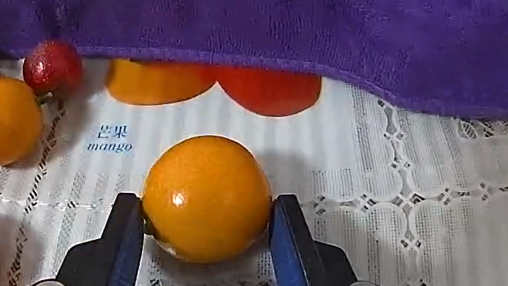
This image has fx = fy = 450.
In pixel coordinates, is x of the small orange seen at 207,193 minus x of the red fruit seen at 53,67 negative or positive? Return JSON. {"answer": "positive"}
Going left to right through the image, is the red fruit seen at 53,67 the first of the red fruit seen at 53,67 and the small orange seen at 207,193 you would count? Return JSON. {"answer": "yes"}
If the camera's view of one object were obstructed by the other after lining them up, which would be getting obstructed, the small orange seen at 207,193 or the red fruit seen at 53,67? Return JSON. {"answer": "the red fruit"}
